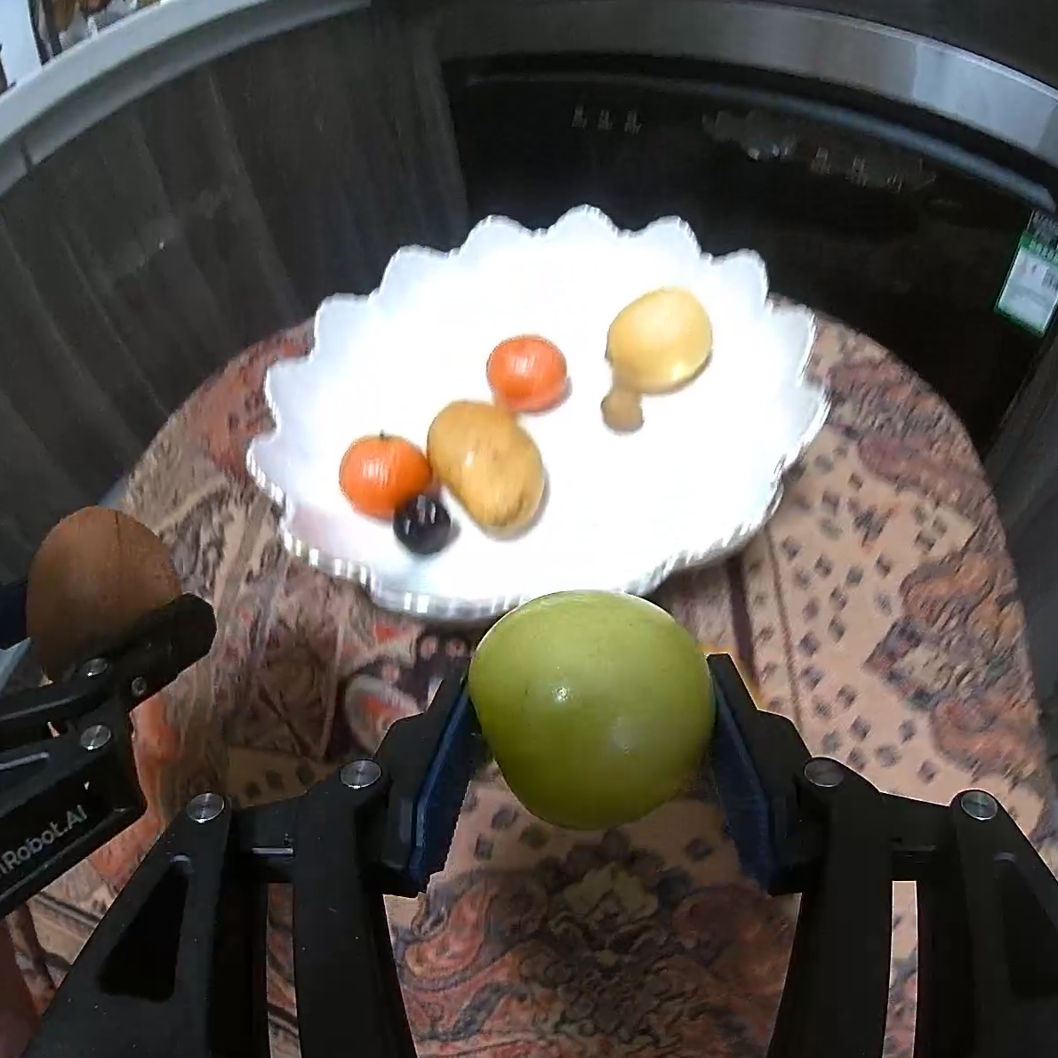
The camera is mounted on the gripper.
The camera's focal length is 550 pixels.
Operator: How wide do my fingers need to spread to hold the green apple? Reply in plain English.
Robot: Width-wise, the green apple comes in at 4.3 centimetres.
Operator: What's the camera depth reading for the green apple? Reply in plain English.
Robot: Along the camera's viewing axis, the green apple is 8.5 centimetres out.
